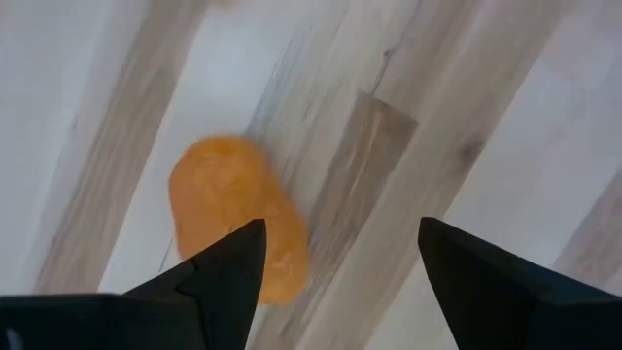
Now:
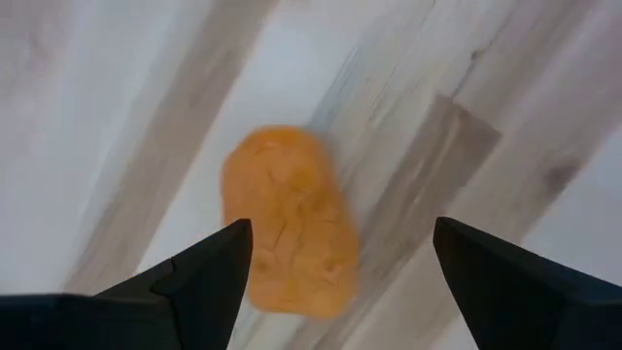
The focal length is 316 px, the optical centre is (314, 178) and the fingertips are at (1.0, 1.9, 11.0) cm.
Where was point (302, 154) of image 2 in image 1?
[242, 160]
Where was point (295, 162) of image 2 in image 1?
[236, 169]
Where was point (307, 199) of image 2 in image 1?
[248, 201]
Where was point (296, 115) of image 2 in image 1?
[235, 123]
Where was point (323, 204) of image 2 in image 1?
[264, 203]
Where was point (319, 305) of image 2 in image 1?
[275, 292]
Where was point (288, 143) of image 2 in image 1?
[227, 152]
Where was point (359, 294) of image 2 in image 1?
[314, 278]
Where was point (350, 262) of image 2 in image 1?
[300, 251]
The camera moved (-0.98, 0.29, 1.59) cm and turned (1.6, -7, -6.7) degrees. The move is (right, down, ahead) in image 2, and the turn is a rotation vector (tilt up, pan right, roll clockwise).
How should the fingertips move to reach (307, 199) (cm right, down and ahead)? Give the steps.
Same point in image 1: (248, 201)
Lens distortion: small
Without the rotation = (248, 201) rotated by (-1.6, 7, 6.7) degrees = (285, 204)
Disparity in x = 285 − 307 = -22 px
Pixels from centre = 285 − 314 = -29 px
Depth = (focal length × move right − pixels from centre × move ahead) ÷ disparity = (316 × (-0.98) − (-29) × 1.59) ÷ (-22) = (-309.68 − (-46.11)) ÷ (-22) = -263.57 ÷ (-22) = 12.0 cm
Right of the camera = (x − centre x) × depth ÷ focal length = (307 − 314) × 12.0 ÷ 316 = -0.3 cm
Down from the camera = (y − centre y) × depth ÷ focal length = (199 − 178) × 12.0 ÷ 316 = 0.8 cm
Offset = (right, down, depth) − fingertips = (-0.3, 0.8, 12.0) − (1.0, 1.9, 11.0) = (-1.3, -1.1, 1.0) cm
Between the fingers? maybe
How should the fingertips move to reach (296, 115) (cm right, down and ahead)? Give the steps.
Same point in image 1: (235, 123)
Lens distortion: small, but there's too little parallax to triangulate reliably
Depth by eye ≈ 16.6 cm
Right of the camera = (x − centre x) × depth ÷ focal length = (296 − 314) × 16.6 ÷ 316 = -0.9 cm
Down from the camera = (y − centre y) × depth ÷ focal length = (115 − 178) × 16.6 ÷ 316 = -3.3 cm
Offset = (right, down, depth) − fingertips = (-0.9, -3.3, 16.6) − (1.0, 1.9, 11.0) = (-1.9, -5.2, 5.6) cm
Between the fingers? no
